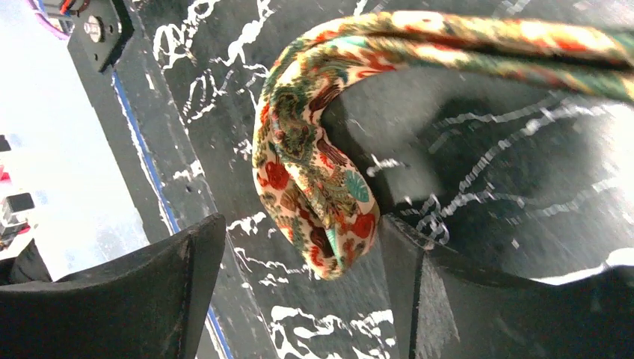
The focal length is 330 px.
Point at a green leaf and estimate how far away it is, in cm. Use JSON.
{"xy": [355, 183], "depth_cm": 14.4}
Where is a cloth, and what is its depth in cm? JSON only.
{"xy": [544, 54], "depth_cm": 7.2}
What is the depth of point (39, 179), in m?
0.491
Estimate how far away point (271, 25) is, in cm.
16.5
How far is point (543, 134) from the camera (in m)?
0.110
